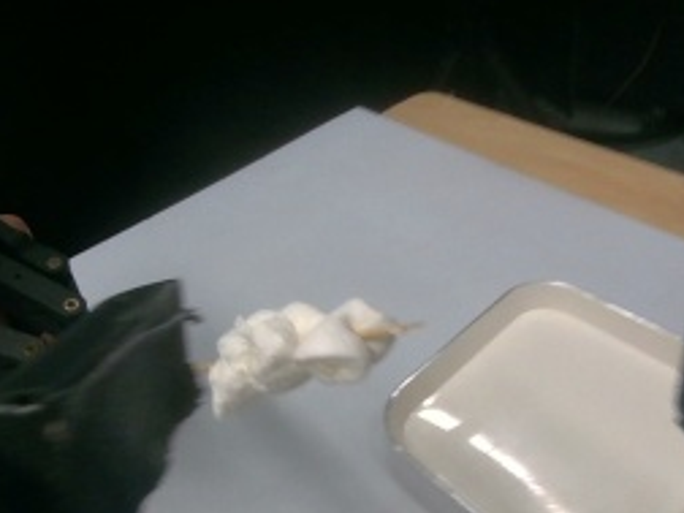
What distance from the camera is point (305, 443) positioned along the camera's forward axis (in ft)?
1.087

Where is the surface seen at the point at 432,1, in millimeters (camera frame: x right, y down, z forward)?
(224, -623, 1452)

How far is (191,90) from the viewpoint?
1061 mm

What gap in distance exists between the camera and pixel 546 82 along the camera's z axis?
5.297 ft

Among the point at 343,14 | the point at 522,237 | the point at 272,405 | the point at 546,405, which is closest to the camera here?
the point at 546,405

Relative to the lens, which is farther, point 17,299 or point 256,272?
point 256,272

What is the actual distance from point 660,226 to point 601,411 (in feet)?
0.652

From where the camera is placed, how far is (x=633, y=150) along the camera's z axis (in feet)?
5.268

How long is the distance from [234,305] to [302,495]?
16.8 centimetres

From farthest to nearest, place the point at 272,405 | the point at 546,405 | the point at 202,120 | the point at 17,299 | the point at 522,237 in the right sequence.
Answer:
the point at 202,120
the point at 522,237
the point at 272,405
the point at 546,405
the point at 17,299

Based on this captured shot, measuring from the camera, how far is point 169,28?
1.004 metres

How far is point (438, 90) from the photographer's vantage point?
1.575 metres

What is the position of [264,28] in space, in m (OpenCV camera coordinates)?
(-0.144, -0.429, 1.136)

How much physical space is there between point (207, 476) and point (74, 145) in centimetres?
78.1

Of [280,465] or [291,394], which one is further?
[291,394]

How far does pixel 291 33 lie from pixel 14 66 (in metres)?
0.508

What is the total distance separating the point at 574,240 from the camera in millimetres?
415

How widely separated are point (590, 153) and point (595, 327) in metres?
0.241

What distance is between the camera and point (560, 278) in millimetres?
390

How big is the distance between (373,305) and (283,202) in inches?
6.59

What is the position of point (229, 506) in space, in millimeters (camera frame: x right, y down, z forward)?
(-59, 133, 311)

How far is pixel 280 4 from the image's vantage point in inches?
45.12

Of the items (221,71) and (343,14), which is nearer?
(221,71)
